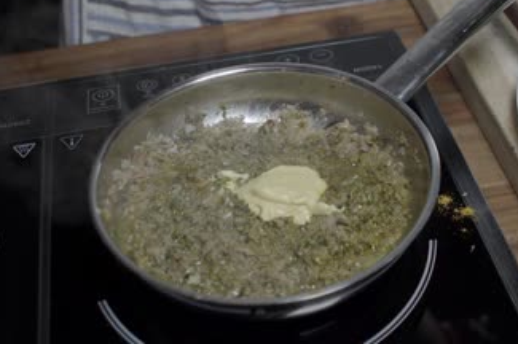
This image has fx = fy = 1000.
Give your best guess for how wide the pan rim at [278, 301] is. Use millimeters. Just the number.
229
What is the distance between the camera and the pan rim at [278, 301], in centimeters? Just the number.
65.7
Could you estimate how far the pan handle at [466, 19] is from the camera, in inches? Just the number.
32.3
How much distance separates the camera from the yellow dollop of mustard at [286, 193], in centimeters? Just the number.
77.4
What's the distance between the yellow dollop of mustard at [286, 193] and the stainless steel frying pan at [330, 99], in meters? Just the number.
0.113
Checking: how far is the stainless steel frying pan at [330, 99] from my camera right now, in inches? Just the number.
33.5
